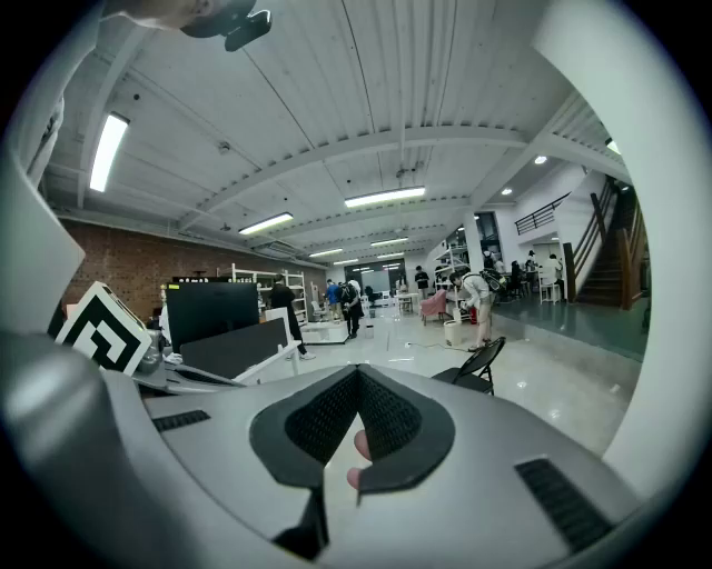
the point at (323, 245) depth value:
5.2m
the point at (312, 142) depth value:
1.6m
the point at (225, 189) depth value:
2.0m
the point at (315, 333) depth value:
3.6m
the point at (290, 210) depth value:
3.1m
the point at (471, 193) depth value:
3.0m
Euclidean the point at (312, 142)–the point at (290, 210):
1.8m
